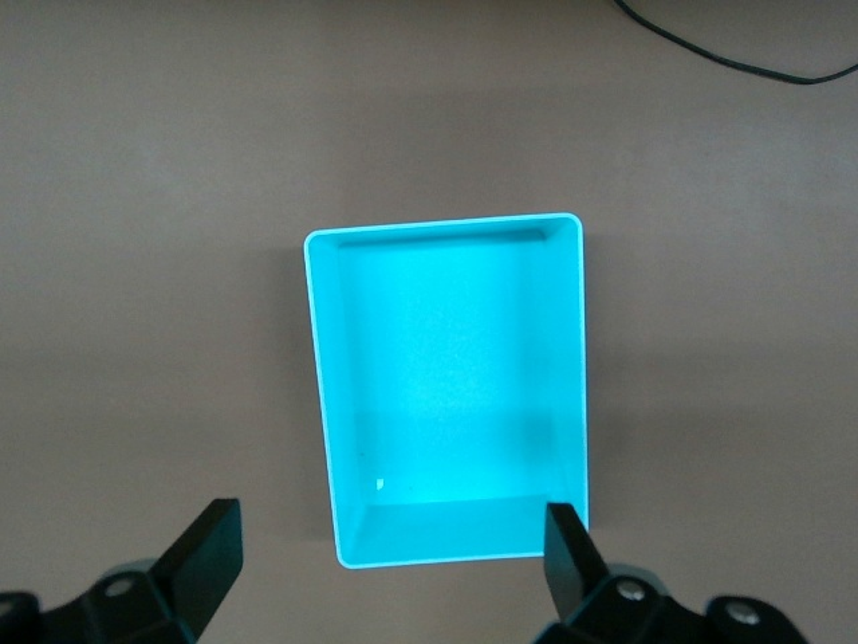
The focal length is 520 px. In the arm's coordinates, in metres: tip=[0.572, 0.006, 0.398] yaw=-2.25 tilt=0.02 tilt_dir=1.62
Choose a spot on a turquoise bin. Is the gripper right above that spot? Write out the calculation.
Turquoise bin: pixel (448, 322)
Spot straight below the gripper: (423, 332)
Error right in the image ~ 0.027 m
Error up in the image ~ 0.011 m
Image right, in the arm's axes = (cos(yaw), sin(yaw)) = (cos(-2.25), sin(-2.25)) = (-0.628, -0.778)
Image up, in the arm's axes = (-sin(yaw), cos(yaw)) = (0.778, -0.628)
Move = error right * image right + error up * image up = 0.027 * (-0.628, -0.778) + 0.011 * (0.778, -0.628) = (-0.008, -0.028) m
Goal = tip + move = (0.572, 0.006) + (-0.008, -0.028) = (0.564, -0.022) m
Length of the move = sqrt((-0.008)**2 + (-0.028)**2) = 0.029 m
Lined up (within 0.02 m)? 0.029 >= 0.02, so no
